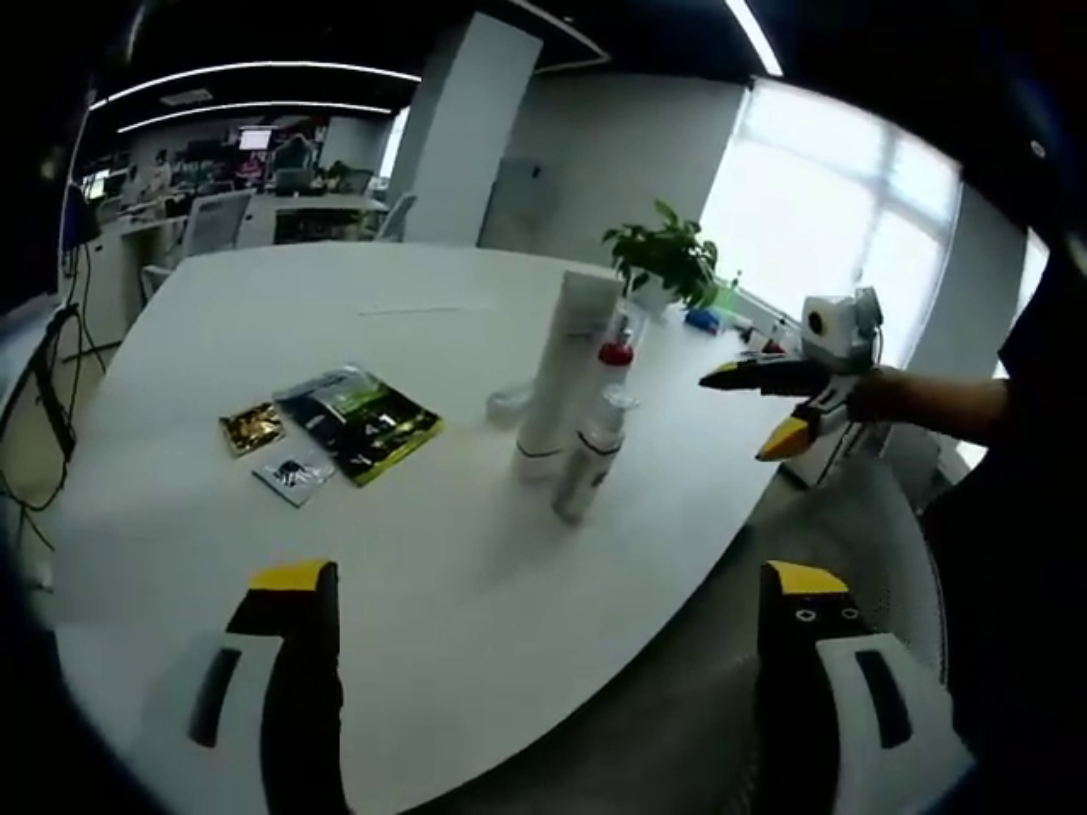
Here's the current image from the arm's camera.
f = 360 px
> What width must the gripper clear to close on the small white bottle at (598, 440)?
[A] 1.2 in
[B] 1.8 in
A
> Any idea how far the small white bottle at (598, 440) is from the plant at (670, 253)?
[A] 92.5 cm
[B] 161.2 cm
A
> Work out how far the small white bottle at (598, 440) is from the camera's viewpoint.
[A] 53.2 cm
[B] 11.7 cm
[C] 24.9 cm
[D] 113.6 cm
C
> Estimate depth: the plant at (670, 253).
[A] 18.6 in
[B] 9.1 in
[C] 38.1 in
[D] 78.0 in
C
